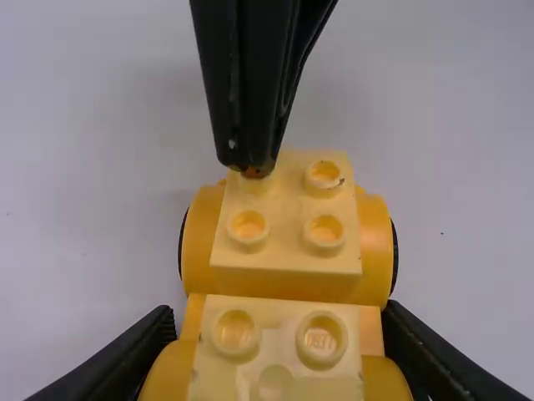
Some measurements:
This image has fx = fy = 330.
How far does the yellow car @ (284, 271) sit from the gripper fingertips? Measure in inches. 1.3 in
